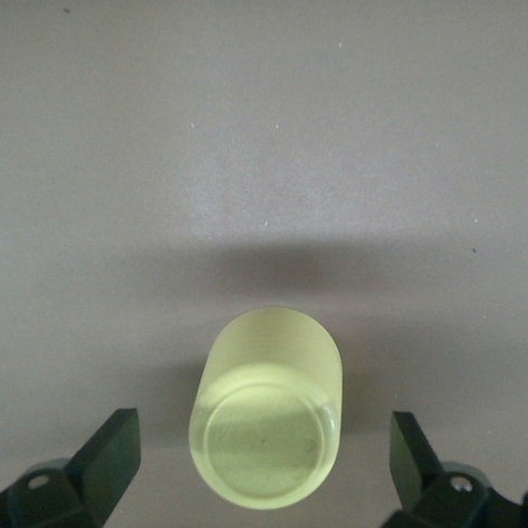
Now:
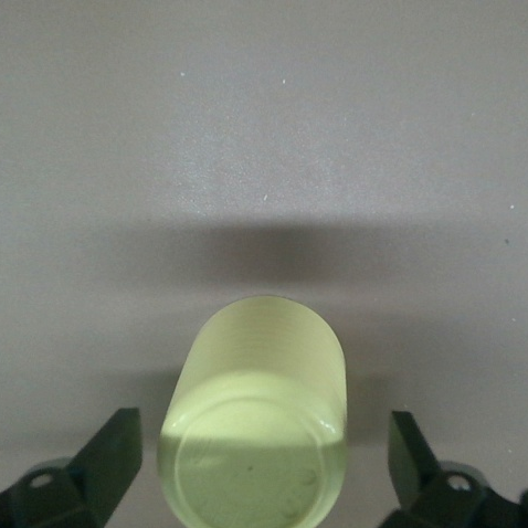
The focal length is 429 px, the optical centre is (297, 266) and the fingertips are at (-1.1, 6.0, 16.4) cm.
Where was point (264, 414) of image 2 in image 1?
[272, 397]
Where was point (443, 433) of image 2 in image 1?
[428, 419]
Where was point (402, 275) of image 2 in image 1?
[386, 283]
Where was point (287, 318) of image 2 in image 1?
[290, 324]
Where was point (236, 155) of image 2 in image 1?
[240, 189]
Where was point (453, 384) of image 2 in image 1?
[436, 376]
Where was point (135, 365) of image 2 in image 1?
[161, 368]
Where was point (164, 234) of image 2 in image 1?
[180, 258]
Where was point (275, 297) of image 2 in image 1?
[279, 307]
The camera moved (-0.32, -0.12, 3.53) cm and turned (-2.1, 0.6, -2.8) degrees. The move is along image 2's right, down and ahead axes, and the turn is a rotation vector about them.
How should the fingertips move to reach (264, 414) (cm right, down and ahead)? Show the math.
In image 1: (272, 397)
Lens distortion: small
With the camera's turn undone = (272, 397) rotated by (2.1, -0.6, 2.8) degrees = (262, 379)
Disparity in y = 379 - 414 = -35 px
Pixels from centre = 379 - 266 = 113 px
Depth = (focal length × move down - pixels from centre × move ahead) / disparity = (429 × (-0.12) - 113 × 3.53) / (-35) = (-51.48 - 398.89) / (-35) = -450.37 / (-35) = 12.9 cm
Right of the camera = (x - centre x) × depth / focal length = (264 - 297) × 12.9 / 429 = -1.0 cm
Down from the camera = (y - centre y) × depth / focal length = (414 - 266) × 12.9 / 429 = 4.5 cm
From the fingertips = (right, down, depth) - fingertips = (-1.0, 4.5, 12.9) - (-1.1, 6.0, 16.4) = (0.1, -1.5, -3.5) cm
Between the fingers? no
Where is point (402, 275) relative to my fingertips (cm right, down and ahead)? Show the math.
In image 1: (386, 283)
Lens distortion: small
With the camera's turn undone = (386, 283) rotated by (2.1, -0.6, 2.8) degrees = (381, 271)
Disparity in x = 381 - 402 = -21 px
Pixels from centre = 381 - 297 = 84 px
Depth = (focal length × move right - pixels from centre × move ahead) / disparity = (429 × (-0.32) - 84 × 3.53) / (-21) = (-137.28 - 296.52) / (-21) = -433.8 / (-21) = 20.7 cm
Right of the camera = (x - centre x) × depth / focal length = (402 - 297) × 20.7 / 429 = 5.1 cm
Down from the camera = (y - centre y) × depth / focal length = (275 - 266) × 20.7 / 429 = 0.4 cm
From the fingertips = (right, down, depth) - fingertips = (5.1, 0.4, 20.7) - (-1.1, 6.0, 16.4) = (6.2, -5.6, 4.3) cm
Between the fingers? no
